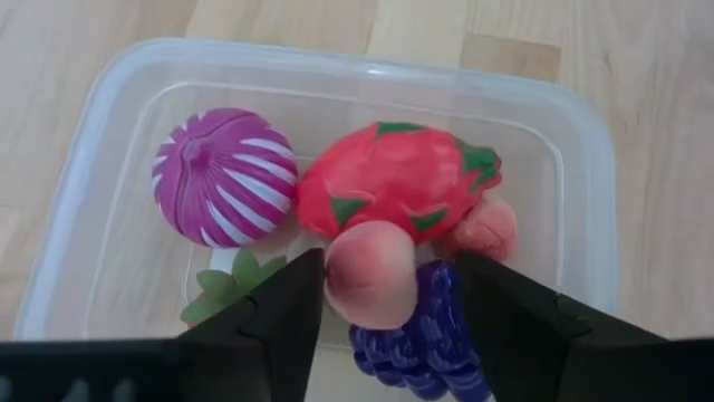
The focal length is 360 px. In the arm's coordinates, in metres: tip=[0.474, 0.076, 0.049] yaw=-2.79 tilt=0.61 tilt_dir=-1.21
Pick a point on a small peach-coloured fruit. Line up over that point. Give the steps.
Small peach-coloured fruit: pixel (372, 271)
Going straight down, the gripper lands at: (393, 267)
Error right in the picture: about -0.006 m
Error up in the picture: about -0.002 m
Picture right, in the arm's axes = (cos(yaw), sin(yaw)) = (cos(-2.79), sin(-2.79)) = (-0.939, -0.344)
Picture up, in the arm's axes = (-sin(yaw), cos(yaw)) = (0.344, -0.939)
Move = error right * picture right + error up * picture up = -0.006 * (-0.939, -0.344) + (-0.002) * (0.344, -0.939) = (0.005, 0.004) m
New position = tip + move = (0.474, 0.076) + (0.005, 0.004) = (0.479, 0.080) m
Length of the move = sqrt(0.005^2 + 0.004^2) = 0.006 m
Lined up before moving (within 0.02 m)? 0.006 < 0.02, so yes
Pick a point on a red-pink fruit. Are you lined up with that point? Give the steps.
Red-pink fruit: pixel (396, 184)
Going straight down, the gripper lands at: (393, 267)
Error right in the picture: about 0.002 m
Error up in the picture: about 0.026 m
Picture right, in the arm's axes = (cos(yaw), sin(yaw)) = (cos(-2.79), sin(-2.79)) = (-0.939, -0.344)
Picture up, in the arm's axes = (-sin(yaw), cos(yaw)) = (0.344, -0.939)
Move = error right * picture right + error up * picture up = 0.002 * (-0.939, -0.344) + 0.026 * (0.344, -0.939) = (0.007, -0.025) m
New position = tip + move = (0.474, 0.076) + (0.007, -0.025) = (0.481, 0.051) m
Length of the move = sqrt(0.007^2 + (-0.025)^2) = 0.026 m
Lined up (within 0.02 m)? 0.026 >= 0.02, so no
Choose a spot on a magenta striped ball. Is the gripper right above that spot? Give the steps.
Magenta striped ball: pixel (223, 175)
Going straight down, the gripper lands at: (393, 267)
Error right in the picture: about -0.057 m
Error up in the picture: about 0.031 m
Picture right, in the arm's axes = (cos(yaw), sin(yaw)) = (cos(-2.79), sin(-2.79)) = (-0.939, -0.344)
Picture up, in the arm's axes = (-sin(yaw), cos(yaw)) = (0.344, -0.939)
Move = error right * picture right + error up * picture up = -0.057 * (-0.939, -0.344) + 0.031 * (0.344, -0.939) = (0.064, -0.010) m
New position = tip + move = (0.474, 0.076) + (0.064, -0.010) = (0.538, 0.066) m
Length of the move = sqrt(0.064^2 + (-0.010)^2) = 0.065 m
Lined up (within 0.02 m)? 0.065 >= 0.02, so no
